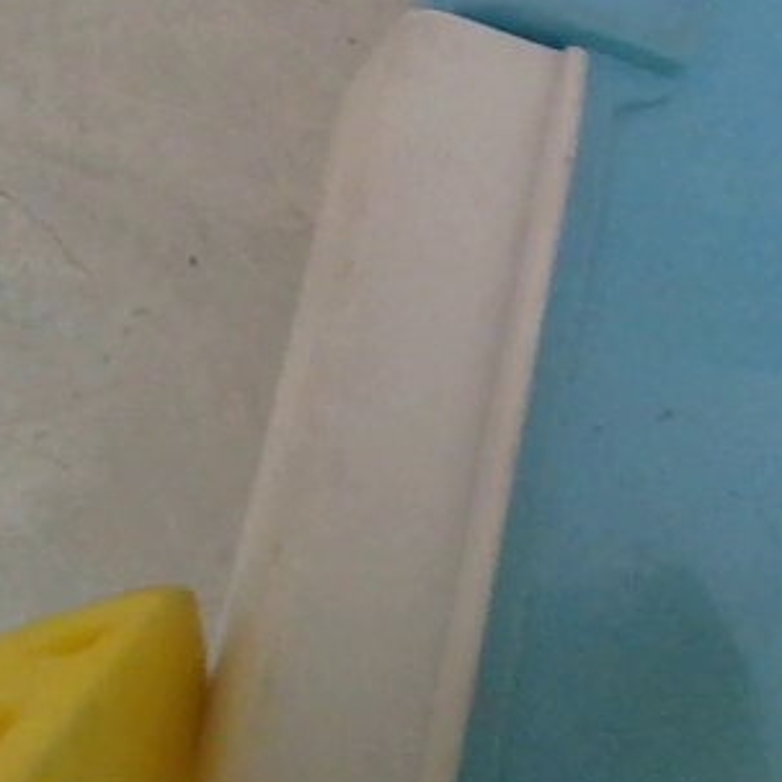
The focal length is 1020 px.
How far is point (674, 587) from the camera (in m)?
0.097
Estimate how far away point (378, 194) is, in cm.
9.1
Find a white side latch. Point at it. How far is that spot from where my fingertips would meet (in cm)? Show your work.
Where the fingertips would meet: at (510, 647), depth: about 9.3 cm
White side latch: at (401, 419), depth: about 8.5 cm
Ahead = object depth - fingertip depth = 8.5 - 9.3 = -0.8 cm
Right of the fingertips: about -0.9 cm
Down from the fingertips: about -2.2 cm
Total distance = sqrt(ahead^2 + right^2 + down^2) = sqrt((-0.8)^2 + (-0.9)^2 + (-2.2)^2) = 2.5 cm
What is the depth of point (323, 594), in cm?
8.1
